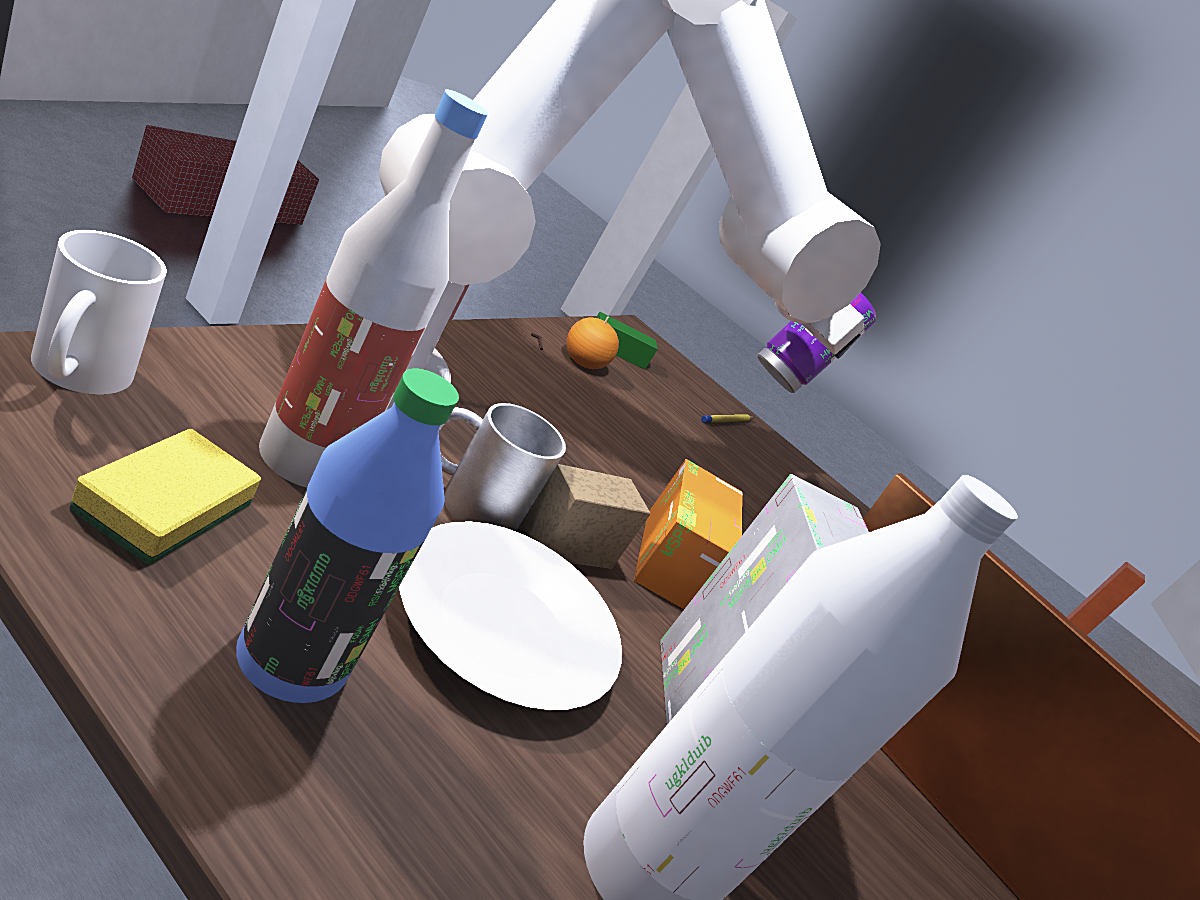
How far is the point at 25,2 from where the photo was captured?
109.87 inches

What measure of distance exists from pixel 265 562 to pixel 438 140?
0.30 m

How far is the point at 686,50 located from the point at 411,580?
472 mm

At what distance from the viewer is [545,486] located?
733 mm

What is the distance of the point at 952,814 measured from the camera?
71.8cm

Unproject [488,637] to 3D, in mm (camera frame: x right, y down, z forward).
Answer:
(-80, 134, 612)

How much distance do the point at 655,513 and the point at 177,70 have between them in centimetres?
367.8

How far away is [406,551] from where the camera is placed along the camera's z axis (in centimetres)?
45.2

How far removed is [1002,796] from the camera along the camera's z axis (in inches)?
26.72

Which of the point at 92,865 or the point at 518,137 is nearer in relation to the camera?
the point at 518,137

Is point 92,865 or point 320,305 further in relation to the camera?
point 92,865

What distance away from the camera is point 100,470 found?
52.1 centimetres

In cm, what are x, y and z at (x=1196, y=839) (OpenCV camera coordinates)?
(40.3, 26.3, 57.6)

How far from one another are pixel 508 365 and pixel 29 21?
9.507 ft

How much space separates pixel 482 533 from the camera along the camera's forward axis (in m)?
0.68

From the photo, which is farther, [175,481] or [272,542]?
[272,542]

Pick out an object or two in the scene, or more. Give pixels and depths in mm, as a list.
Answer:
- plate (512, 616): 643 mm
- mug (96, 312): 574 mm

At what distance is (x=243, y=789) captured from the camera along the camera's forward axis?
0.44 meters
